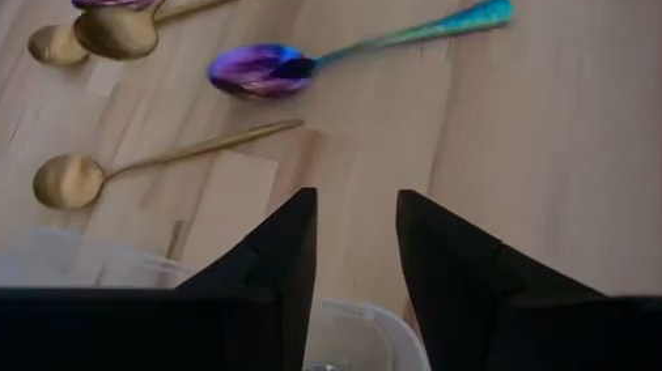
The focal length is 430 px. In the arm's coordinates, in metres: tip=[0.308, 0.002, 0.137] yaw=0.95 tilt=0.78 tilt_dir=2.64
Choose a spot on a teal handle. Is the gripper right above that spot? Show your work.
Teal handle: at (488, 13)
Going straight down, the gripper lands at: (374, 278)
Error right in the image ≈ 0.086 m
Error up in the image ≈ 0.168 m
Image right, in the arm's axes = (cos(yaw), sin(yaw)) = (cos(0.95), sin(0.95)) = (0.582, 0.813)
Image up, in the arm's axes = (-sin(yaw), cos(yaw)) = (-0.813, 0.582)
Move = error right × image right + error up × image up = 0.086 × (0.582, 0.813) + 0.168 × (-0.813, 0.582) = (-0.087, 0.168) m
New position = tip + move = (0.308, 0.002) + (-0.087, 0.168) = (0.221, 0.170) m
Length of the move = √((-0.087)² + 0.168²) = 0.189 m
Lined up (within 0.02 m)? 0.189 ≥ 0.02, so no
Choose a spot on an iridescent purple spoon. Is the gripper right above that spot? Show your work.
Iridescent purple spoon: at (259, 71)
Going straight down, the gripper lands at: (374, 278)
Error right in the image ≈ -0.065 m
Error up in the image ≈ 0.123 m
Image right, in the arm's axes = (cos(yaw), sin(yaw)) = (cos(0.95), sin(0.95)) = (0.582, 0.813)
Image up, in the arm's axes = (-sin(yaw), cos(yaw)) = (-0.813, 0.582)
Move = error right × image right + error up × image up = -0.065 × (0.582, 0.813) + 0.123 × (-0.813, 0.582) = (-0.138, 0.019) m
New position = tip + move = (0.308, 0.002) + (-0.138, 0.019) = (0.170, 0.021) m
Length of the move = √((-0.138)² + 0.019²) = 0.139 m
Lined up (within 0.02 m)? 0.139 ≥ 0.02, so no
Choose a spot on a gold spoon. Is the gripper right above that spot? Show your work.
Gold spoon: at (69, 179)
Going straight down, the gripper lands at: (374, 278)
Error right in the image ≈ -0.193 m
Error up in the image ≈ 0.061 m
Image right, in the arm's axes = (cos(yaw), sin(yaw)) = (cos(0.95), sin(0.95)) = (0.582, 0.813)
Image up, in the arm's axes = (-sin(yaw), cos(yaw)) = (-0.813, 0.582)
Move = error right × image right + error up × image up = -0.193 × (0.582, 0.813) + 0.061 × (-0.813, 0.582) = (-0.162, -0.121) m
New position = tip + move = (0.308, 0.002) + (-0.162, -0.121) = (0.146, -0.119) m
Length of the move = √((-0.162)² + (-0.121)²) = 0.202 m
Lined up (within 0.02 m)? 0.202 ≥ 0.02, so no
